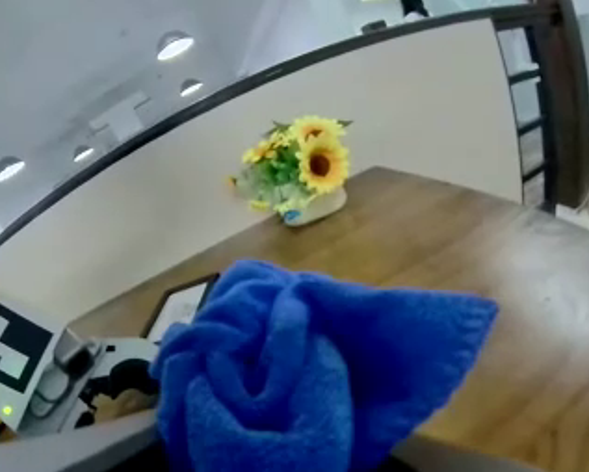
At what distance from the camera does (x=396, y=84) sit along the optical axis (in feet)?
1.967

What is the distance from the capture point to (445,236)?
330 mm

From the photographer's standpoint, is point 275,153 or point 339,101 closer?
point 275,153

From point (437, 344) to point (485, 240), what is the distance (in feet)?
0.962

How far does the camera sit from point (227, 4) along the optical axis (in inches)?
124.78

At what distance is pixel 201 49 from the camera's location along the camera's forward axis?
13.393 ft

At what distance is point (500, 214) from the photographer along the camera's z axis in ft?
1.061

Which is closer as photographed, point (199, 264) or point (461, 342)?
point (461, 342)

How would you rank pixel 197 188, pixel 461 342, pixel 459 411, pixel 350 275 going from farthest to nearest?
pixel 197 188, pixel 350 275, pixel 459 411, pixel 461 342

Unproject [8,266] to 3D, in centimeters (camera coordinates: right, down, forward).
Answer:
(-67.9, 5.8, 46.0)

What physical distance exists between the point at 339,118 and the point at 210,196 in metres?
0.319

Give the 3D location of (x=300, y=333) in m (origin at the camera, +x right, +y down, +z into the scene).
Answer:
(0.002, 0.029, 0.081)

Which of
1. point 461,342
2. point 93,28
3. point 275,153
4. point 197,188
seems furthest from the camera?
point 93,28

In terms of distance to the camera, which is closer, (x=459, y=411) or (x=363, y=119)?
(x=459, y=411)

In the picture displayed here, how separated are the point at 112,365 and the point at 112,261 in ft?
1.406

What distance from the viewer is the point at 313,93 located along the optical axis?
1.831 ft

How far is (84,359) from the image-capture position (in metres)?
0.167

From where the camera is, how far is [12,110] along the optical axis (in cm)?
260.6

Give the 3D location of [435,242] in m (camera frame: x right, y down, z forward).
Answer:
(0.171, 0.006, 0.329)

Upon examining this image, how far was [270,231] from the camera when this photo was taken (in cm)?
54.0

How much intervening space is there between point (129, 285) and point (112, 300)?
5.9cm

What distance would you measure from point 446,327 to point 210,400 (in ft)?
0.213
